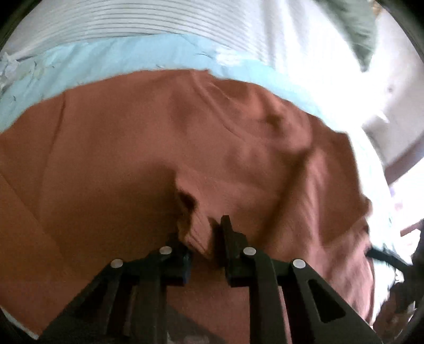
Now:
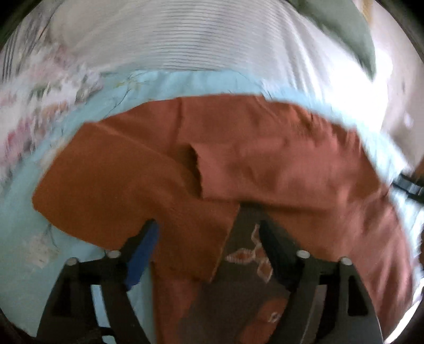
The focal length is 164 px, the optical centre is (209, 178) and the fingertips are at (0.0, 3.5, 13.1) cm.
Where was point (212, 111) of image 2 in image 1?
[113, 107]
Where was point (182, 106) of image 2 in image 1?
[66, 108]
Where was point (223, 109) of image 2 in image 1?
[132, 101]
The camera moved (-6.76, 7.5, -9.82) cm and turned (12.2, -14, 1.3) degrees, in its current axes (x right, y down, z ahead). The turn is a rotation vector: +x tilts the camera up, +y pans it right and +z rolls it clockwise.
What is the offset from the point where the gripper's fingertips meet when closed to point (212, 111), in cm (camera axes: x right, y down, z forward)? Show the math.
In image 1: (113, 107)
Lens distortion: too large to triangulate
Depth ≈ 25.7 cm
Right of the camera ≈ 0.6 cm
Down from the camera ≈ -11.1 cm
From the fingertips = (right, down, depth) − fingertips = (0.6, -11.1, 25.7) − (0.0, 3.5, 13.1) = (0.6, -14.6, 12.6) cm
Would closing now pinch that exact spot? no
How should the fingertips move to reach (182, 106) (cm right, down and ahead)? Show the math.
In image 1: (66, 108)
Lens distortion: too large to triangulate
Depth ≈ 25.1 cm
Right of the camera ≈ -4.3 cm
Down from the camera ≈ -11.8 cm
From the fingertips = (right, down, depth) − fingertips = (-4.3, -11.8, 25.1) − (0.0, 3.5, 13.1) = (-4.3, -15.3, 12.0) cm
Would closing now pinch that exact spot? no
